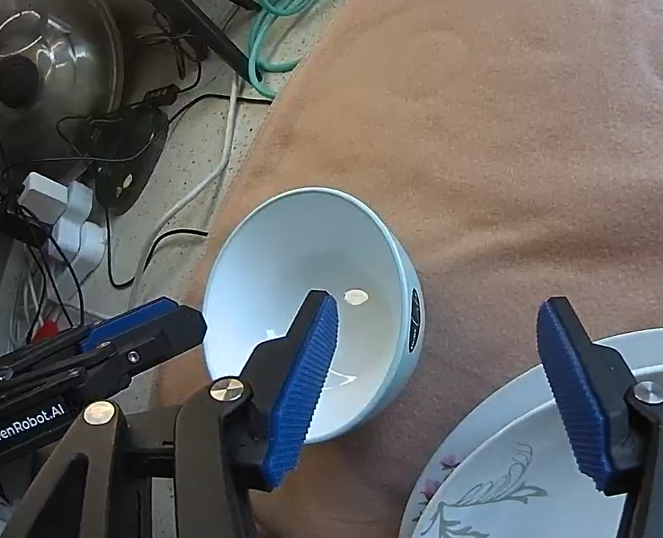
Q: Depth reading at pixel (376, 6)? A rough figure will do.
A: That's 28 cm.
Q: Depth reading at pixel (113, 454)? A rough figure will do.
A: That's 7 cm.
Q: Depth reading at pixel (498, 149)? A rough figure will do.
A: That's 21 cm.
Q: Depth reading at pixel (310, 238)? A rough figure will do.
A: That's 21 cm.
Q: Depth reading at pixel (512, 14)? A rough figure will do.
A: That's 22 cm.
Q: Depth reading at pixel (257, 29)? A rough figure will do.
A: That's 41 cm.
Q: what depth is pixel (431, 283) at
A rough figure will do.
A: It's roughly 22 cm from the lens.
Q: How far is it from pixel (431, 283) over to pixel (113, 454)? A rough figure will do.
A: That's roughly 17 cm.
